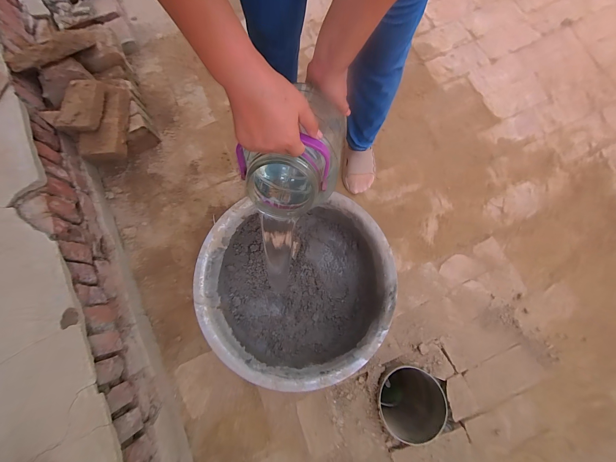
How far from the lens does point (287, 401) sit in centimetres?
82.4

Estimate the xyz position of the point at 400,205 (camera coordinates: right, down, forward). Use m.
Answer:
(0.336, -0.091, 0.964)

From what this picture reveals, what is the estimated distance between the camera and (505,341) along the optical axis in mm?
879

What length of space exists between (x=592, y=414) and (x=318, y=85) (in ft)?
4.09

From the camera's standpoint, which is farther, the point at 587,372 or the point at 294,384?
the point at 587,372

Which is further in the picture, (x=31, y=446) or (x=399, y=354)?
(x=399, y=354)

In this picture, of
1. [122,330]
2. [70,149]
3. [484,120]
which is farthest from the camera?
[484,120]

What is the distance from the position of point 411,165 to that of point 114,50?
1144mm

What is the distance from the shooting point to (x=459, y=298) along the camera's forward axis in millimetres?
906

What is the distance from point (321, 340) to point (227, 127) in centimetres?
84.0

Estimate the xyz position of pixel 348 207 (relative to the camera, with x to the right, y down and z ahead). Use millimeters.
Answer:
(120, -69, 789)

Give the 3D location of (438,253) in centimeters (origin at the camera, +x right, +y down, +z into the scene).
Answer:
(45.5, 7.9, 92.6)

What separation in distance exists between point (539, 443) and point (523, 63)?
1.39 metres

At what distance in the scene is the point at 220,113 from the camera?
1.03 meters

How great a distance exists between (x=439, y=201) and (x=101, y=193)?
1.22 m

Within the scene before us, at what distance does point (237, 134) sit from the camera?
12.69 inches

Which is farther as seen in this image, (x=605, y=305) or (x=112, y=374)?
(x=605, y=305)

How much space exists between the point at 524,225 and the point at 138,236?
55.02 inches

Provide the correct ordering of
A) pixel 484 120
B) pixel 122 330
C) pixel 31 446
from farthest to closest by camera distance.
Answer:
pixel 484 120
pixel 122 330
pixel 31 446

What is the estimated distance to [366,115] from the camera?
0.77 meters

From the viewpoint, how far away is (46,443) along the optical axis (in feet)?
1.83

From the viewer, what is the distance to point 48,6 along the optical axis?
1096 millimetres

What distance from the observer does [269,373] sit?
28.17 inches
